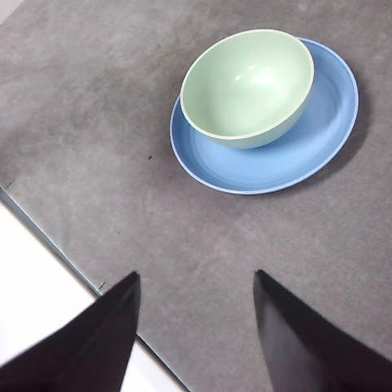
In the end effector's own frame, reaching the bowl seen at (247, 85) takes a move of 6 centimeters right, 4 centimeters up and 33 centimeters forward.
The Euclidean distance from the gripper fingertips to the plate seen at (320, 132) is 30 centimeters.
